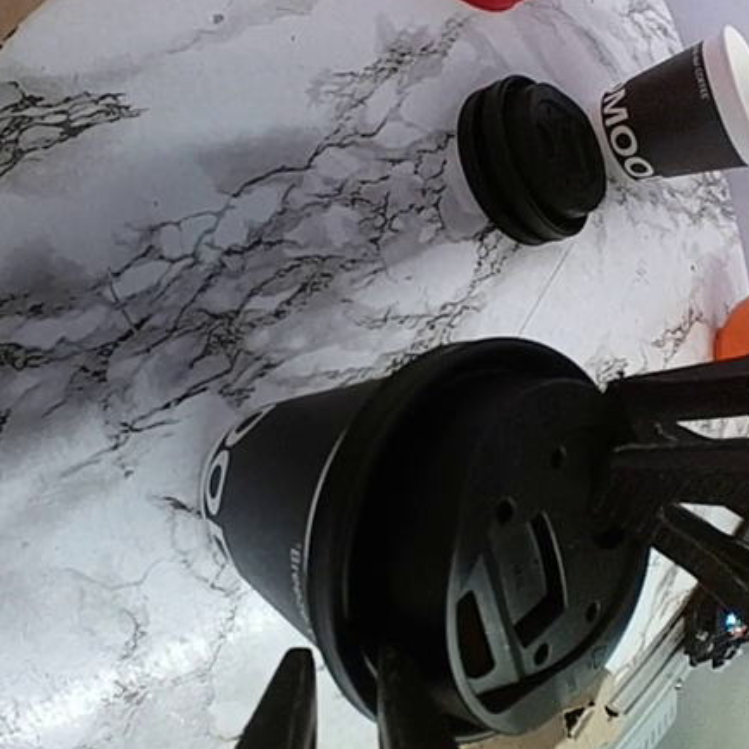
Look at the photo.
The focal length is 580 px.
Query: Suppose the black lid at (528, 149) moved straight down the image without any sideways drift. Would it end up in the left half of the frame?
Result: No.
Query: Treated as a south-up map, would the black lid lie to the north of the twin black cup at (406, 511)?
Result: No.
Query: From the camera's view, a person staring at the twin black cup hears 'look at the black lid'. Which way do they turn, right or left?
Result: Right.
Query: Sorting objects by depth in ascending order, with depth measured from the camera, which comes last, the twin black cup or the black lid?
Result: The black lid.
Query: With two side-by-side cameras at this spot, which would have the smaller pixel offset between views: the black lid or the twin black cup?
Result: The black lid.
